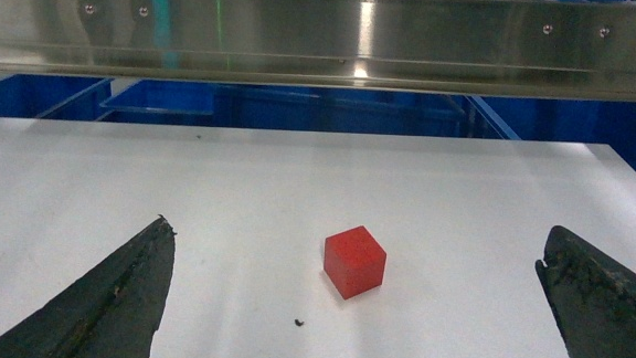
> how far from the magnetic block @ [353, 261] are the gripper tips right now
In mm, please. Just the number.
232
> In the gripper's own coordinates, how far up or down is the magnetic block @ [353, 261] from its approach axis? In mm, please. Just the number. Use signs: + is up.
-169
